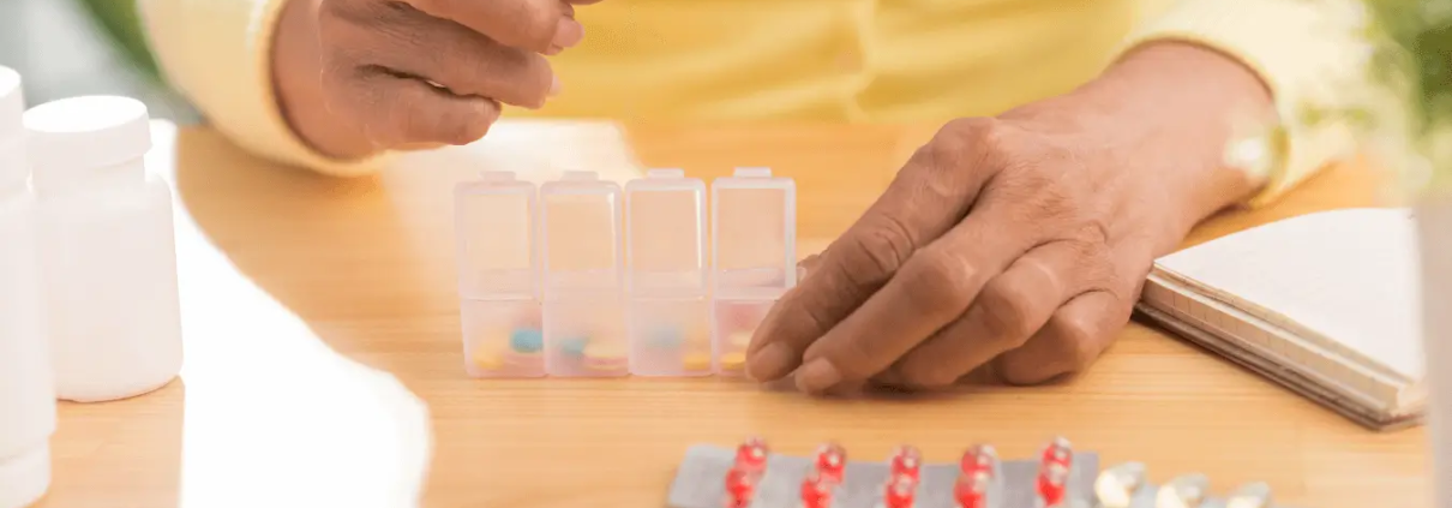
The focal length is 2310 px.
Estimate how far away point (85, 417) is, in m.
0.613
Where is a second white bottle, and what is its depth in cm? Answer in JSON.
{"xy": [103, 250], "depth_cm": 60.0}
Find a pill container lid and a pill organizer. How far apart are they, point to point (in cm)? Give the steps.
Pill container lid: pixel (754, 232), depth: about 62.8 cm
Pill organizer: pixel (621, 273), depth: about 63.2 cm
Offset in the image plane: about 3.8 cm
Depth offset = 63.2 - 62.8 = 0.4 cm
Total distance = sqrt(offset in the image plane^2 + depth offset^2) = sqrt(3.8^2 + 0.4^2) = 3.8 cm
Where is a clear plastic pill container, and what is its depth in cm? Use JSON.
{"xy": [582, 278], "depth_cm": 63.0}
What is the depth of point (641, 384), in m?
0.629
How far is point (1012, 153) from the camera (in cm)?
64.0
